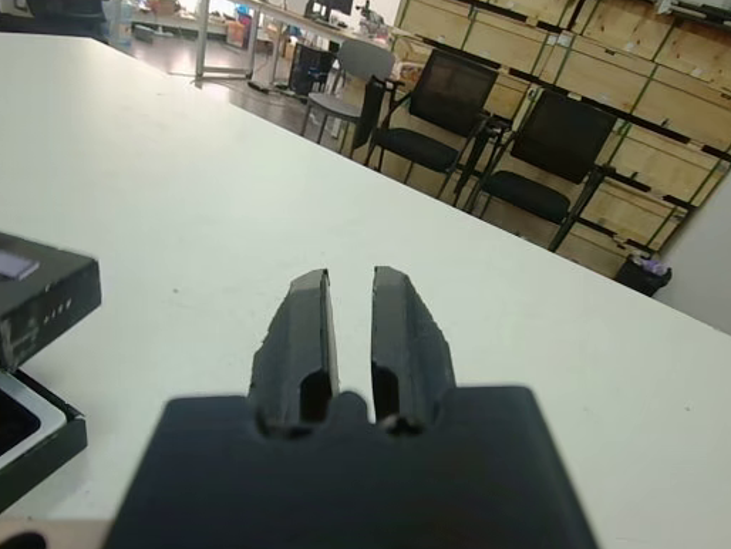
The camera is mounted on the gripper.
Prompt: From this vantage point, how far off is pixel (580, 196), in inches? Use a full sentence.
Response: The distance between the lens and pixel (580, 196) is 89.5 inches.

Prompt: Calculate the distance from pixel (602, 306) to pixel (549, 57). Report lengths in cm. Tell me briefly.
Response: Straight-line distance, pixel (602, 306) to pixel (549, 57): 246.2 centimetres.

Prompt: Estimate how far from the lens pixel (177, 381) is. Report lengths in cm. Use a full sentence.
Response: Looking through the camera, pixel (177, 381) is about 22.3 centimetres away.

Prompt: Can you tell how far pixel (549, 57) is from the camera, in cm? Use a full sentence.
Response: In camera coordinates, pixel (549, 57) has a depth of 245.6 centimetres.

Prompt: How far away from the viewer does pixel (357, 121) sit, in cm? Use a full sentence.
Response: Looking through the camera, pixel (357, 121) is about 238.5 centimetres away.

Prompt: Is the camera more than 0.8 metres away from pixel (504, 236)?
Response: no

